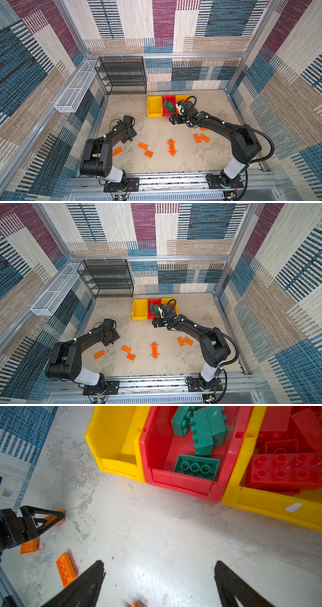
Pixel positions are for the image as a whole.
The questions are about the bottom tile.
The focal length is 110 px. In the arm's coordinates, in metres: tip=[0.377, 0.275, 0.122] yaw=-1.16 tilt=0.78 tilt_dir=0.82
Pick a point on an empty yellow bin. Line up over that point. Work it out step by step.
Empty yellow bin: pixel (118, 466)
Where the gripper would land: (180, 551)
Offset right in the image ≈ -0.101 m
Offset up in the image ≈ 0.143 m
Image right, in the arm's axes = (cos(yaw), sin(yaw)) = (cos(-1.16), sin(-1.16)) = (0.399, -0.917)
Image up, in the arm's axes = (-sin(yaw), cos(yaw)) = (0.917, 0.399)
Move = offset right × image right + offset up × image up = -0.101 × (0.399, -0.917) + 0.143 × (0.917, 0.399) = (0.091, 0.150) m
Target = tip + move = (0.377, 0.275) + (0.091, 0.150) = (0.468, 0.425) m
Distance to move = √(0.091² + 0.150²) = 0.175 m
Lined up already (within 0.02 m)? 0.175 ≥ 0.02, so no
